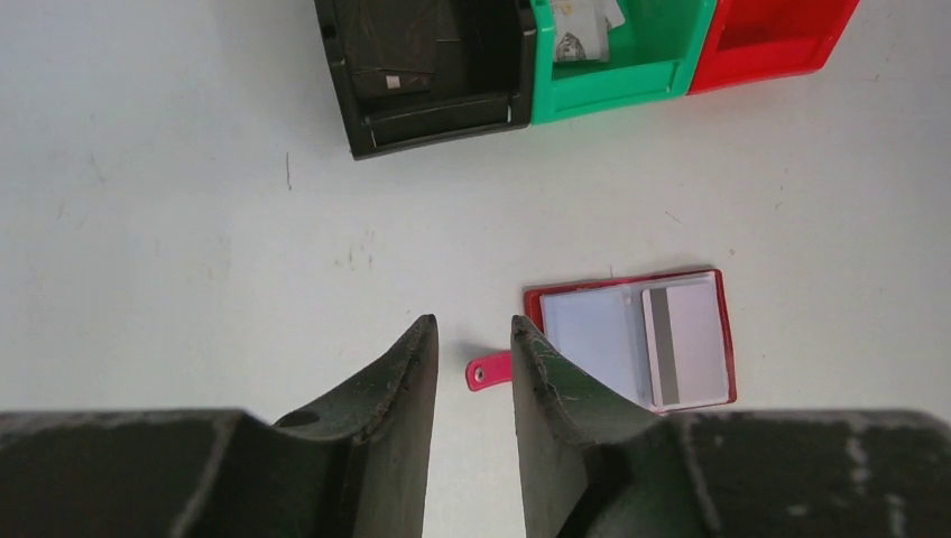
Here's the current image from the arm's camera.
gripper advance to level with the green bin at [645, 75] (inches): 9.1
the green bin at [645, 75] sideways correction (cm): right: 11.7
